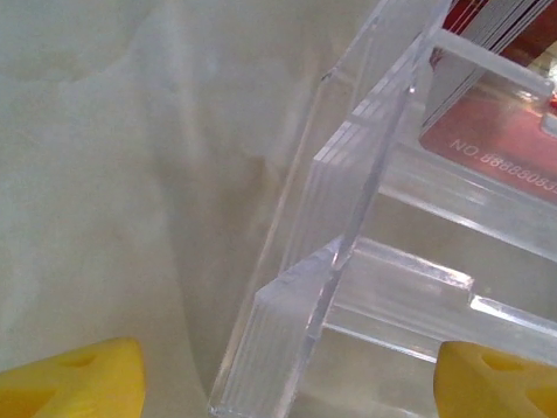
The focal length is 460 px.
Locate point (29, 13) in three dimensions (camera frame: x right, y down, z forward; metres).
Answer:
(-0.060, -0.047, 0.109)

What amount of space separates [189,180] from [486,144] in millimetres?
69

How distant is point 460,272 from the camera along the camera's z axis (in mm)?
128

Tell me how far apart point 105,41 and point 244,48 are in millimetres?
35

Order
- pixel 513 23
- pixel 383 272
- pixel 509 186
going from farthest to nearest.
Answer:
1. pixel 383 272
2. pixel 509 186
3. pixel 513 23

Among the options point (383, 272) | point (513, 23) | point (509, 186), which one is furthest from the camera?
point (383, 272)

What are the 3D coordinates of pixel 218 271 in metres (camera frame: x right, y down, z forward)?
(-0.015, 0.016, 0.117)

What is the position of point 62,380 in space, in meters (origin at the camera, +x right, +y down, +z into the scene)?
(-0.035, 0.027, 0.074)

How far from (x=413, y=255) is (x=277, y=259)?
0.038m

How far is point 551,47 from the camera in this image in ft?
0.227

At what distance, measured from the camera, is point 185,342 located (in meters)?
0.115

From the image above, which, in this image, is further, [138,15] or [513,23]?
[138,15]

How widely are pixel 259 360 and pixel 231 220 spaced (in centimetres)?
3.6

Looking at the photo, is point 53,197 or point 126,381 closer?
point 126,381

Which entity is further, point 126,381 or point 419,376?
point 419,376

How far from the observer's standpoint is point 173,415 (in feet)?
0.373

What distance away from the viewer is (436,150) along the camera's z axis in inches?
3.73

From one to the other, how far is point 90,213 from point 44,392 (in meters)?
0.049

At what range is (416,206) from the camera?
127mm

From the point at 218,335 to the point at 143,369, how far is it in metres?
0.025

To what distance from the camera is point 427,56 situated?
0.069 m

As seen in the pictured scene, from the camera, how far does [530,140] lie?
84 mm

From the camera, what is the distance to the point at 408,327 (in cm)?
12.6
